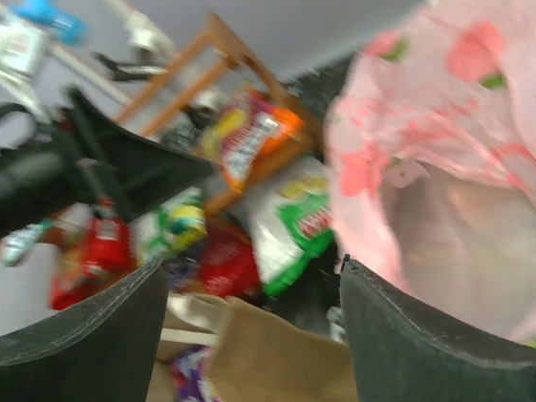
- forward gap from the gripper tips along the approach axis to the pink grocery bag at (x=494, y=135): 210 mm.
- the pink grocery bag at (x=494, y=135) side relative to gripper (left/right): Right.
